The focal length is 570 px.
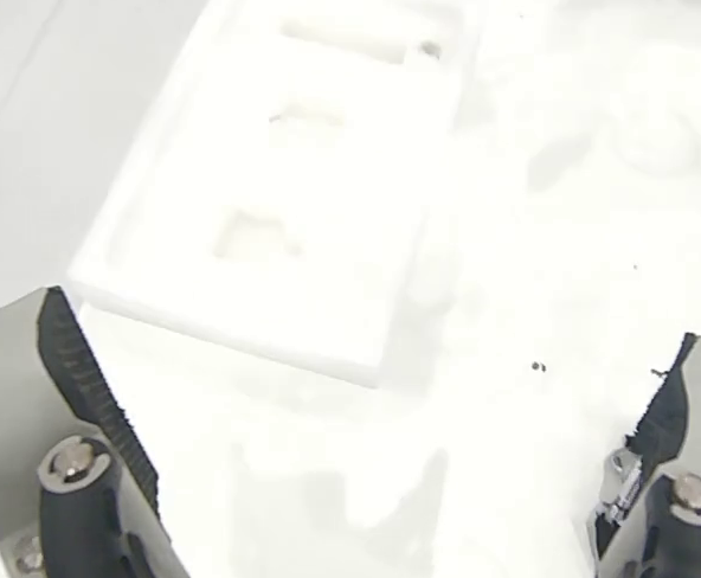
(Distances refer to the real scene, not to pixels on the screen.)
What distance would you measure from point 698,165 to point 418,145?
8.80 inches

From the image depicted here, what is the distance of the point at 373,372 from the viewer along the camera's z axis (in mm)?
329

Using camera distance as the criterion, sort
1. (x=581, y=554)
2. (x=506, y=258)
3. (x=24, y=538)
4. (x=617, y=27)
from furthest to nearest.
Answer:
(x=617, y=27) → (x=506, y=258) → (x=581, y=554) → (x=24, y=538)

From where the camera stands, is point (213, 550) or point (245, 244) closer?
point (213, 550)

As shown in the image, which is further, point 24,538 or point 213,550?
point 213,550

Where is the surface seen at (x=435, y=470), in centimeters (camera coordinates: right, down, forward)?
(5.2, 11.2, 34.3)

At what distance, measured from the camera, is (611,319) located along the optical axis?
0.38 m

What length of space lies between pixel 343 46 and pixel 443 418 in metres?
0.28

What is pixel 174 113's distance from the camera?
399mm

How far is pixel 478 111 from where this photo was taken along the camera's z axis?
0.44m

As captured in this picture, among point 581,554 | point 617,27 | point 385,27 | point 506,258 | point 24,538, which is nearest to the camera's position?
point 24,538

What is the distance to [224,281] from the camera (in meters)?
0.35

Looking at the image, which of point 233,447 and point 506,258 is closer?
point 233,447

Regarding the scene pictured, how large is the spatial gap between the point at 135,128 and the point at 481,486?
104.7 centimetres

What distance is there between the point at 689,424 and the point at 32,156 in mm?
1270

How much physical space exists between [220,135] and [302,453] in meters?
0.22

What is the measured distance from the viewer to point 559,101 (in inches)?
17.45

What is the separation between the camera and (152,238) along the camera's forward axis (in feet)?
1.19

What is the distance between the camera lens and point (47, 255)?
41.57 inches

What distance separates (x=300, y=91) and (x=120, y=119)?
88.0 cm

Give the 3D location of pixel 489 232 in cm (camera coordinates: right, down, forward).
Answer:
(9.9, -4.0, 40.2)

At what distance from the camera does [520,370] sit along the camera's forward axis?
365 mm

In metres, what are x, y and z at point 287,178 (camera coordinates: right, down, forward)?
(-0.042, -0.073, 0.383)
